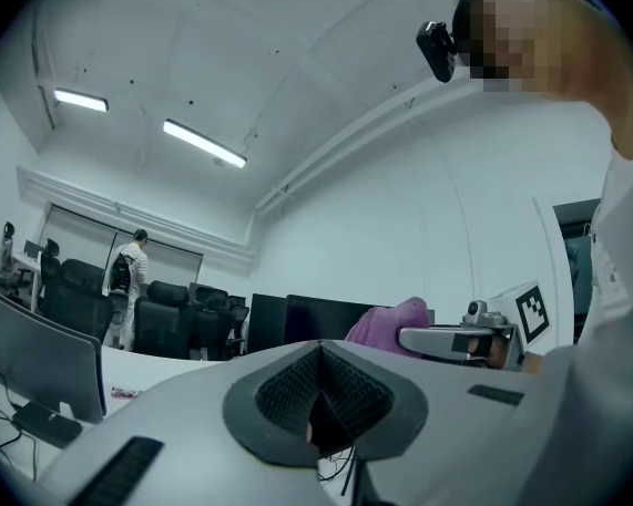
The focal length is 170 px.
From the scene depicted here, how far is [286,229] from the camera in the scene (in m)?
2.948

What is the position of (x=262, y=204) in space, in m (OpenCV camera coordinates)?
(-1.033, -0.932, 3.061)

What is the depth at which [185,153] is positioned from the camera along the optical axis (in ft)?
7.870

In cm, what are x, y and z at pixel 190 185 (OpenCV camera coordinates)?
(-253.7, -137.5, 280.8)

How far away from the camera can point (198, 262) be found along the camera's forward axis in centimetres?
303.7

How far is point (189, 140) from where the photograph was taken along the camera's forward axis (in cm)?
161.3

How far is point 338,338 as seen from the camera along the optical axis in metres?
0.317

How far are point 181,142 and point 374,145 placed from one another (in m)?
3.161

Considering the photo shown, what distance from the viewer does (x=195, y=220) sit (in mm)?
2870

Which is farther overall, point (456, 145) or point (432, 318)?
point (456, 145)

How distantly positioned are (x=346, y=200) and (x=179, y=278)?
3.337m

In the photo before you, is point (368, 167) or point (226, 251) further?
point (226, 251)

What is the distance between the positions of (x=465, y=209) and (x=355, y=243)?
1.015 m

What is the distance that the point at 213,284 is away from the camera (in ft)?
10.038

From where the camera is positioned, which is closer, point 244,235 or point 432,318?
point 432,318

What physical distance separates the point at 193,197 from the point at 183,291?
256.5 centimetres

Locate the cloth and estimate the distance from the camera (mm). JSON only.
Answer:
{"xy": [384, 320], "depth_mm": 179}

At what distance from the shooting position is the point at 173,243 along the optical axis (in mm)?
2702
